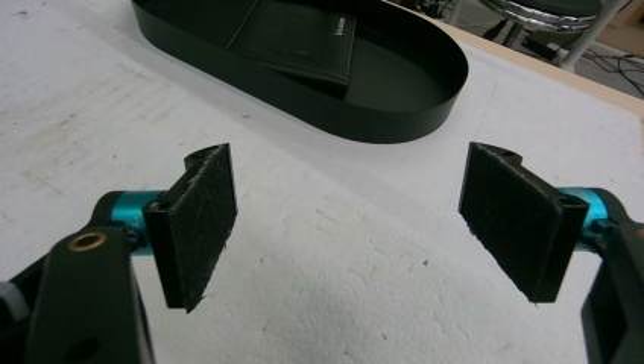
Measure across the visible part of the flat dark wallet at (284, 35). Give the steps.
Real size ≈ 9.2 cm
Edges: (242, 25), (352, 52)
Apparent size = sqrt((352 - 242)^2 + (52 - 25)^2) = 113 px
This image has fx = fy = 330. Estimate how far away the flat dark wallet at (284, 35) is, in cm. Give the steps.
Distance = focal length * real size / apparent size = 330 * 9.2 / 113 = 26.9 cm
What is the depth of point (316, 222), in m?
0.183
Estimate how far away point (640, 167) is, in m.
0.248
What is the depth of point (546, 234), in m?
0.076
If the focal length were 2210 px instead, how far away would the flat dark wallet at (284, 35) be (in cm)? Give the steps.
Distance = focal length * real size / apparent size = 2210 * 9.2 / 113 = 179.9 cm
